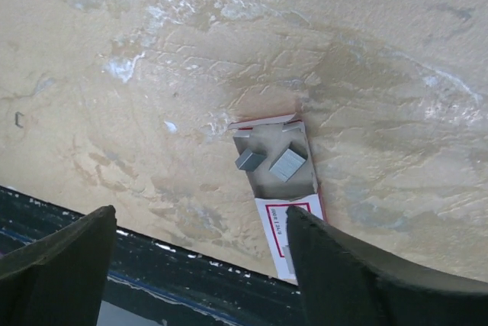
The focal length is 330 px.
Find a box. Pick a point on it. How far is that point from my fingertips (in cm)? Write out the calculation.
Where the fingertips would meet: pixel (198, 232), depth ≈ 14.8 cm
Box: pixel (269, 134), depth ≈ 19.1 cm
Ahead = object depth − fingertip depth = 19.1 − 14.8 = 4.3 cm
Right of the fingertips ≈ 4.0 cm
Down from the fingertips ≈ -4.8 cm
Straight-line distance = √(ahead² + right² + down²) = √(4.3² + 4.0² + (-4.8)²) = 7.6 cm
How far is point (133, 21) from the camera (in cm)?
18.7
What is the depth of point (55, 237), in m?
0.10
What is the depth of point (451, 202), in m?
0.17
